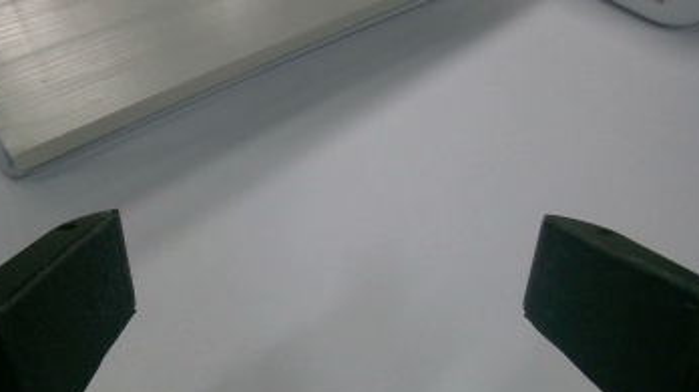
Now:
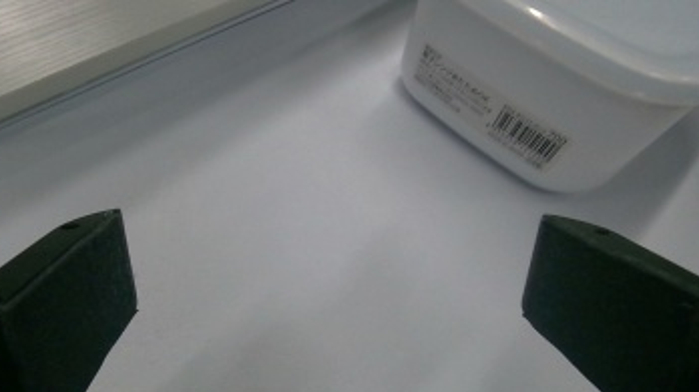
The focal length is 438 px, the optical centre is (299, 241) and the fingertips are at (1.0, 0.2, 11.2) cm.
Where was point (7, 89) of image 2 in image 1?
[77, 124]
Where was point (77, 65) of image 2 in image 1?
[138, 102]
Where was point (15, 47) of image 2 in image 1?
[84, 87]
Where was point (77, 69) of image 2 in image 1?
[138, 106]
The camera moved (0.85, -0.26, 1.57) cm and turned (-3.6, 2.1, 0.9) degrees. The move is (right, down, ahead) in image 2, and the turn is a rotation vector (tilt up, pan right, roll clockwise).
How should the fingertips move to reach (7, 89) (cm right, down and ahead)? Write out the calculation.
Match in image 1: (77, 124)
Lens distortion: small
Without the rotation = (77, 124) rotated by (3.6, -2.1, -0.9) degrees = (50, 95)
Parallax in x = 50 - 7 = 43 px
Pixels from centre = 50 - 299 = -249 px
Depth = (focal length * move right - pixels from centre * move ahead) / parallax = (438 * 0.85 - (-249) * 1.57) / 43 = (372.3 - (-390.93)) / 43 = 763.23 / 43 = 17.7 cm
Right of the camera: about -12.0 cm
Down from the camera: about -6.2 cm
From the fingertips = (right, down, depth) - fingertips = (-12.0, -6.2, 17.7) - (1.0, 0.2, 11.2) = (-13.0, -6.4, 6.5) cm
If I closed now, would that point be between the fingertips? no
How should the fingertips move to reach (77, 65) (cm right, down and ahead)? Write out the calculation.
Match in image 1: (138, 102)
Lens distortion: small
Without the rotation = (138, 102) rotated by (3.6, -2.1, -0.9) degrees = (113, 72)
Parallax in x = 113 - 77 = 36 px
Pixels from centre = 113 - 299 = -186 px
Depth = (focal length * move right - pixels from centre * move ahead) / parallax = (438 * 0.85 - (-186) * 1.57) / 36 = (372.3 - (-292.02)) / 36 = 664.32 / 36 = 18.5 cm
Right of the camera = (x - centre x) * depth / focal length = (77 - 299) * 18.5 / 438 = -9.4 cm
Down from the camera = (y - centre y) * depth / focal length = (65 - 241) * 18.5 / 438 = -7.4 cm
From the fingertips = (right, down, depth) - fingertips = (-9.4, -7.4, 18.5) - (1.0, 0.2, 11.2) = (-10.4, -7.6, 7.3) cm
If I closed now, would that point be between the fingertips? no
